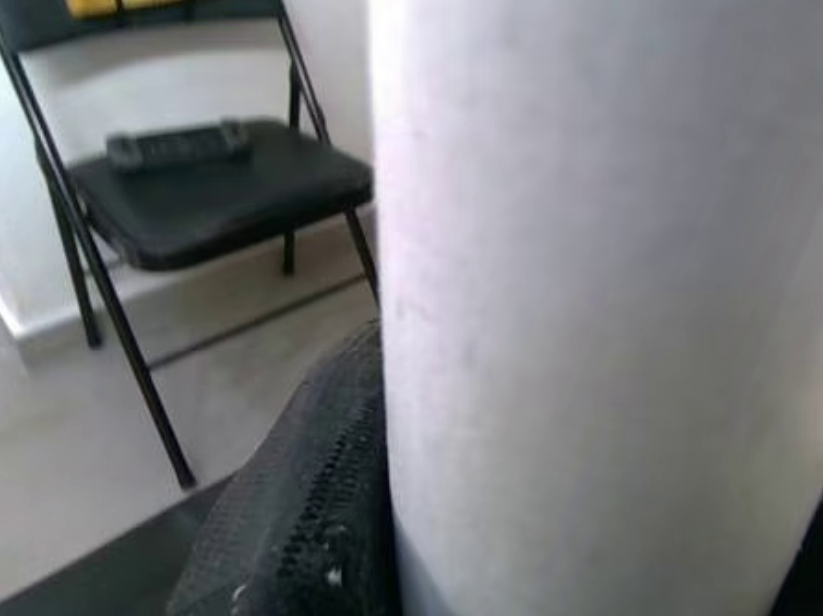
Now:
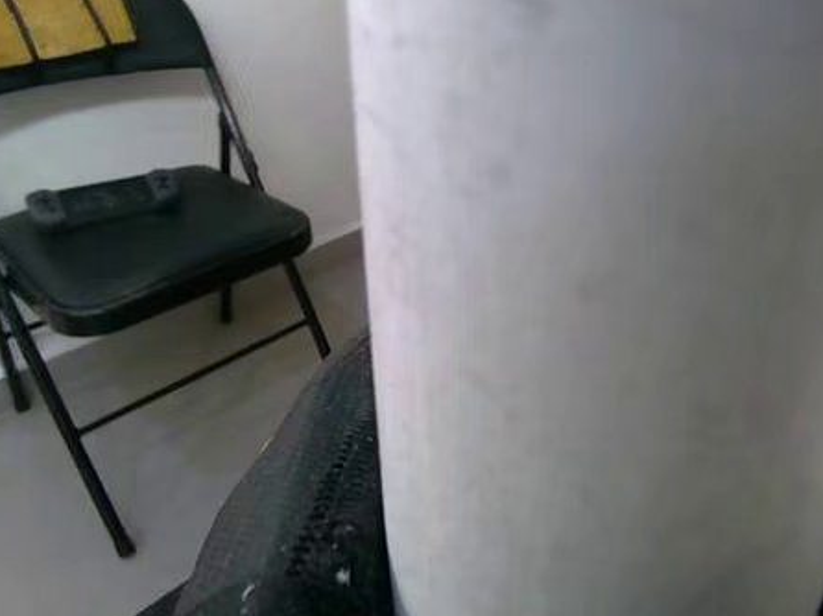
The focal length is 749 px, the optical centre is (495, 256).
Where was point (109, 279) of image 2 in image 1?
[182, 220]
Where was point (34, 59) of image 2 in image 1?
[118, 3]
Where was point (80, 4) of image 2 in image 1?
out of view
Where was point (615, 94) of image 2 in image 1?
out of view
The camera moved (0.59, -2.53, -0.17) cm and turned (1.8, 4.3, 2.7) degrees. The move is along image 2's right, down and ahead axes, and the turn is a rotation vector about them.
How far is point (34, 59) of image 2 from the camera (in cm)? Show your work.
In image 1: (118, 3)
Lens distortion: small
With the camera's turn undone = (118, 3) rotated by (-1.8, -4.3, -2.7) degrees = (37, 39)
Parallax in y = 39 − 59 = -20 px
Pixels from centre = 39 − 256 = -217 px
Depth = (focal length × move down − pixels from centre × move ahead) / parallax = (749 × (-2.53) − (-217) × (-0.17)) / (-20) = (-1894.97 − 36.89) / (-20) = -1931.86 / (-20) = 96.6 cm
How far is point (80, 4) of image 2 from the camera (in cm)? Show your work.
In image 1: out of view, so can't triangulate
Depth by eye ≈ 98.8 cm
